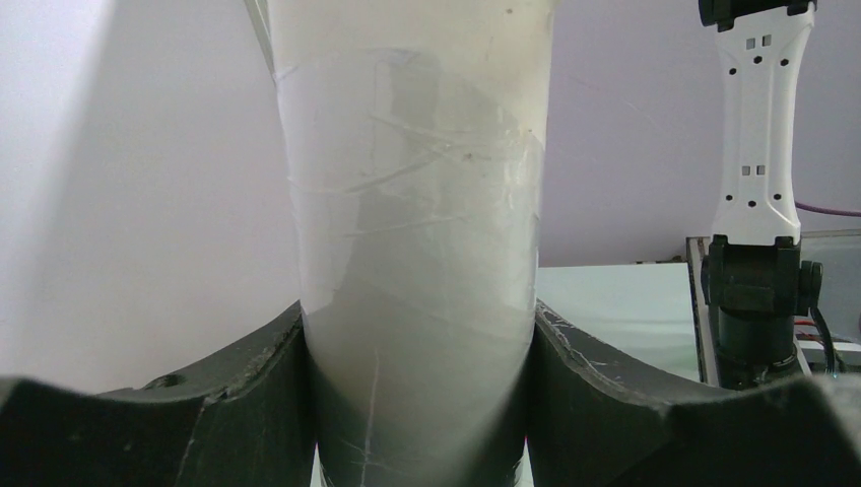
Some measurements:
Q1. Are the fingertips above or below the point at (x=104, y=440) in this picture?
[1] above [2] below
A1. [1]

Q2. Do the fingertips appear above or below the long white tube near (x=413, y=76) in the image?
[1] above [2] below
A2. [2]

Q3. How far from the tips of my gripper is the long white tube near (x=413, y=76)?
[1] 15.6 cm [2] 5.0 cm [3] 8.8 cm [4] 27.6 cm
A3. [3]

